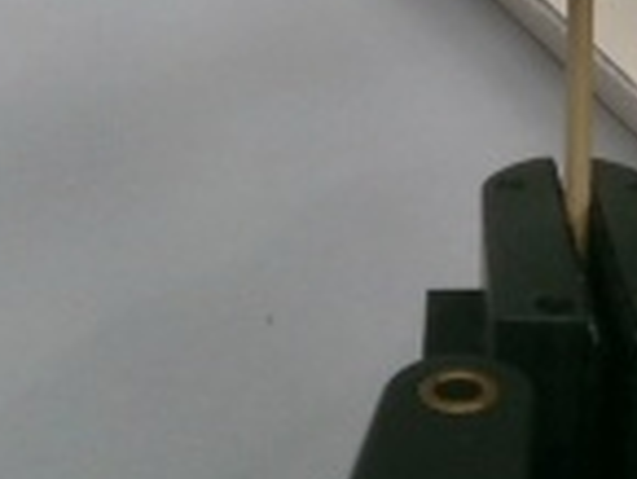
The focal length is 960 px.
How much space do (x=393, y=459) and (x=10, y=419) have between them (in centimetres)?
10.0

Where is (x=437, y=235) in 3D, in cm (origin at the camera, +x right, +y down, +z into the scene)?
(2.1, -0.1, 16.4)

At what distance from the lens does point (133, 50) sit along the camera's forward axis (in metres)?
0.187

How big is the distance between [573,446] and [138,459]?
0.086 meters

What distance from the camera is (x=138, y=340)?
0.157 metres

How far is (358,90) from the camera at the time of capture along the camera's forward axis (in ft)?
0.592

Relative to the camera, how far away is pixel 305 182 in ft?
0.558

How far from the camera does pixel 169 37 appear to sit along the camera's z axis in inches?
7.41

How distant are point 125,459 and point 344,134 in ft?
0.220

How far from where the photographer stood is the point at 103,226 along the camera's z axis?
167 mm

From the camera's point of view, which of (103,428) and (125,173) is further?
(125,173)

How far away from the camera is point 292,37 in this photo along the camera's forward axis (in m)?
0.187

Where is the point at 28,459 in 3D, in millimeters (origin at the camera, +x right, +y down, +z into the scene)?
(-41, 32, 148)

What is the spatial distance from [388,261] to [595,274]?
7.5cm

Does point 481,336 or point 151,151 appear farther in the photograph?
point 151,151

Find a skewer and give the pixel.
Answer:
(582,98)

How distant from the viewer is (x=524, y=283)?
8.1cm

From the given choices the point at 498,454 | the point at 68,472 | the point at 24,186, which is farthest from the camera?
the point at 24,186
